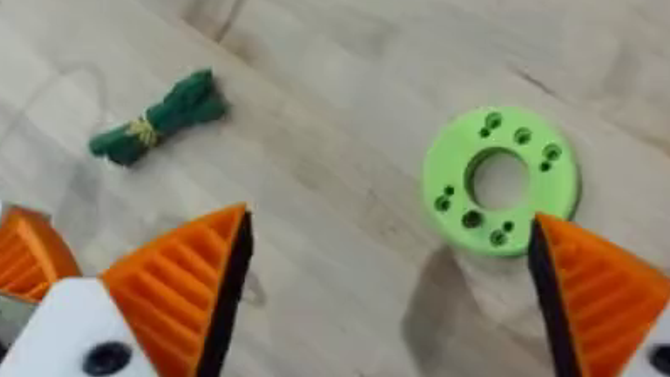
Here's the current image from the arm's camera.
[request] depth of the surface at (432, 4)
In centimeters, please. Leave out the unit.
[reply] 40.0
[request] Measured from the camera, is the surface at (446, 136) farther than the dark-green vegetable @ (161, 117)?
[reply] No
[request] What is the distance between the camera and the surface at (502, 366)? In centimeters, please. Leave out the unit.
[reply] 35.2
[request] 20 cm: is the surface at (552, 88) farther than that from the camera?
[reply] Yes
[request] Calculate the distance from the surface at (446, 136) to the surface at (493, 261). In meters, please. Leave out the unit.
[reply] 0.080
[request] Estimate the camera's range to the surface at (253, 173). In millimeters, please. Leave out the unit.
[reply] 431
